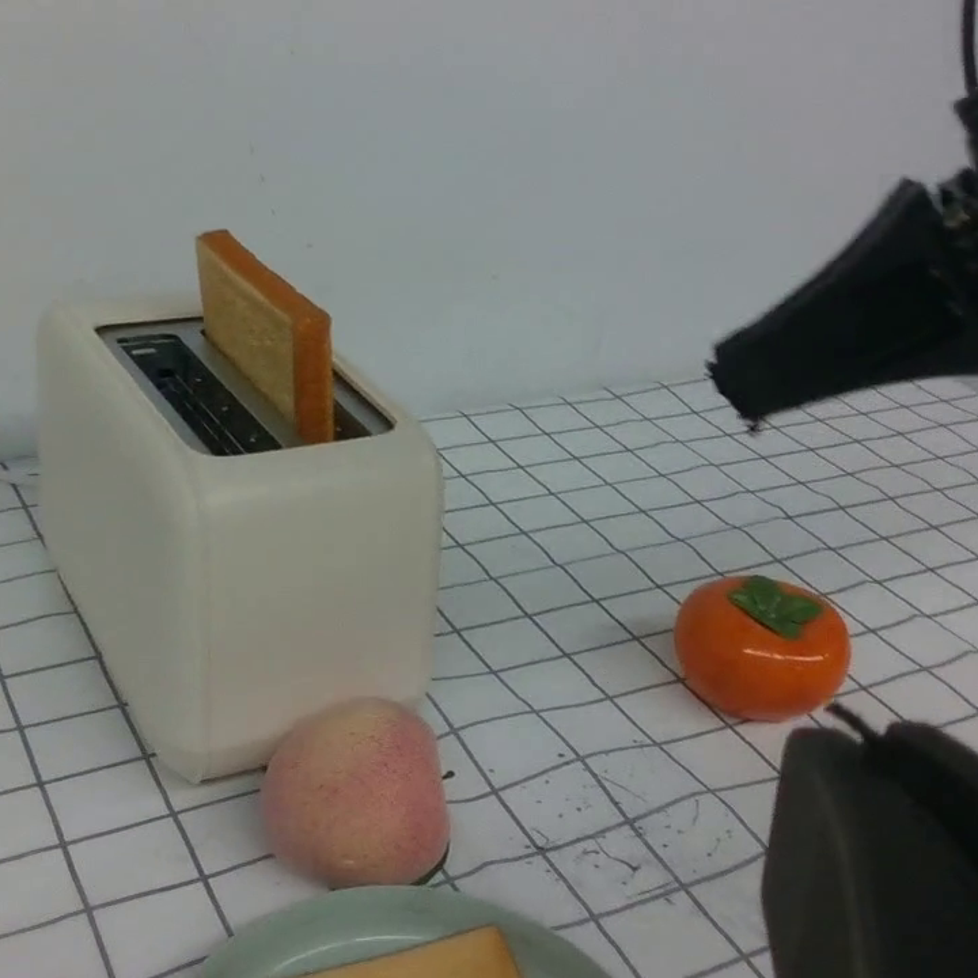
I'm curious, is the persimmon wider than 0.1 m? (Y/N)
N
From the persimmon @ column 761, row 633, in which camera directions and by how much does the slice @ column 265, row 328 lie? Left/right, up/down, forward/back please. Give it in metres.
Left: 0.239 m / up: 0.140 m / back: 0.092 m
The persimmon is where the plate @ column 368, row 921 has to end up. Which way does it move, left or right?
Right
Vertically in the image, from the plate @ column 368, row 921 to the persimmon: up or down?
Up
